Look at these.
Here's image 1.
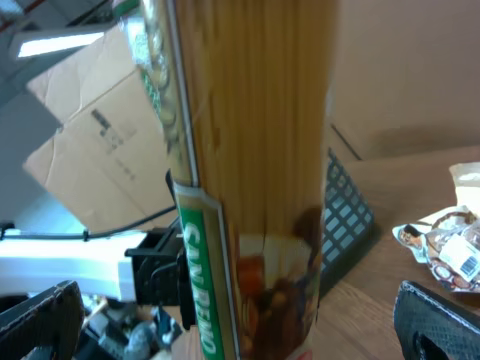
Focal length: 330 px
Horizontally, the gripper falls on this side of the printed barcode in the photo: left
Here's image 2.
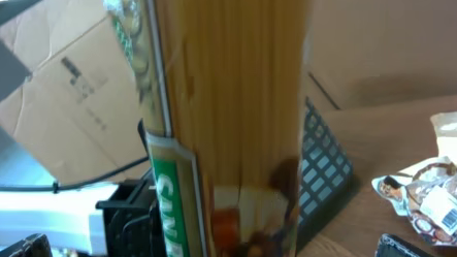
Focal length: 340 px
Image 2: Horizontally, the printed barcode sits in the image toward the right.
